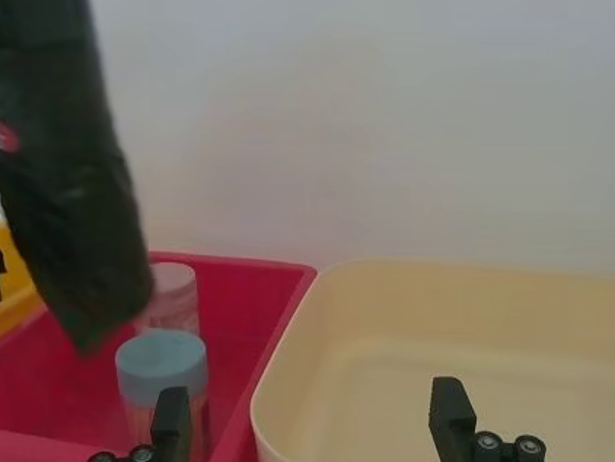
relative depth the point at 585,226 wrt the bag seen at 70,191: 252 mm
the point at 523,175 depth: 457 mm
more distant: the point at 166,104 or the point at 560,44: The point at 166,104
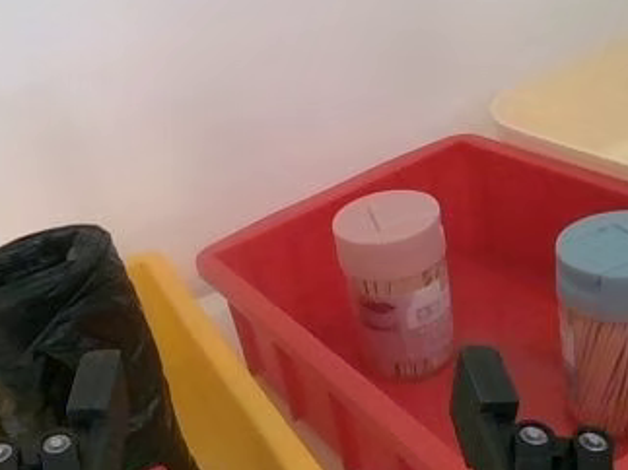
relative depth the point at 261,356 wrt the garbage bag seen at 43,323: 198 mm
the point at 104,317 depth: 199 mm
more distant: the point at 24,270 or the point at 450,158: The point at 450,158
